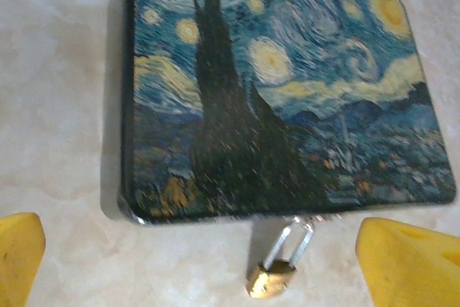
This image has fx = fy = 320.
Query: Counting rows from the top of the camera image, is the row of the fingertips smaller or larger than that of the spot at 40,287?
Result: Smaller.
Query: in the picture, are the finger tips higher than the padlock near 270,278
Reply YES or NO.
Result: YES.
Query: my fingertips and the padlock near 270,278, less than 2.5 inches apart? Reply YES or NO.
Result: NO.
